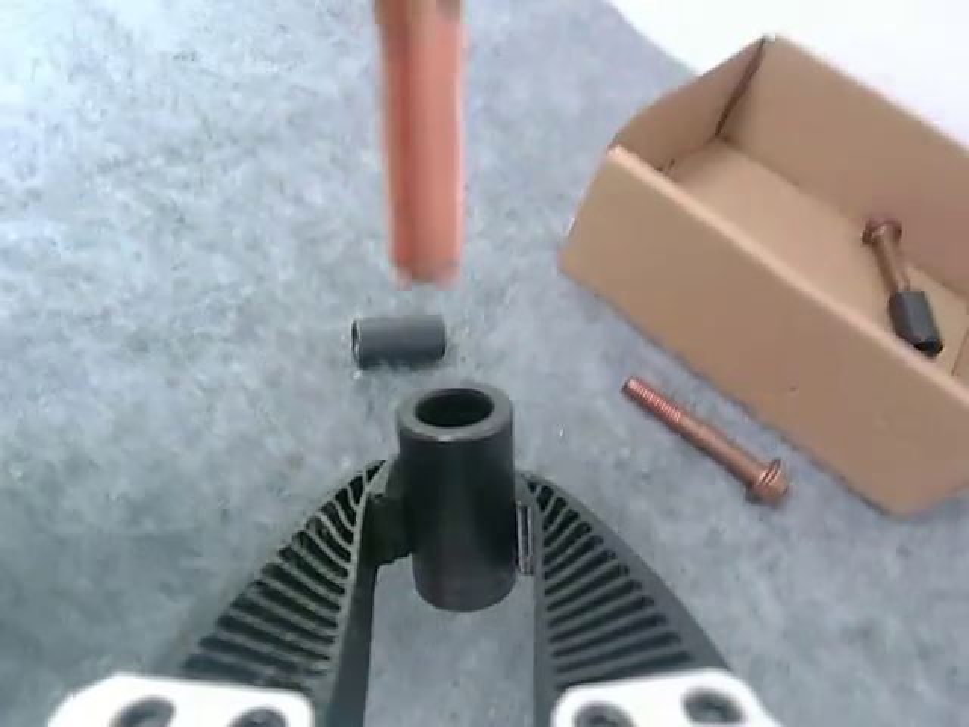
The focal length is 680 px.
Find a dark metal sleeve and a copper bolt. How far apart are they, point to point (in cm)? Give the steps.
Dark metal sleeve: at (388, 340), depth: about 25.7 cm
Copper bolt: at (765, 480), depth: about 26.4 cm
Difference across the image: about 15.4 cm
Depth difference = 26.4 - 25.7 = 0.7 cm
Distance = sqrt(difference across the image^2 + depth difference^2) = sqrt(15.4^2 + 0.7^2) = 15.4 cm
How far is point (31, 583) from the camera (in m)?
0.196
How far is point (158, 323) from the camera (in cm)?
25.4
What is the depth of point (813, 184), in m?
0.405
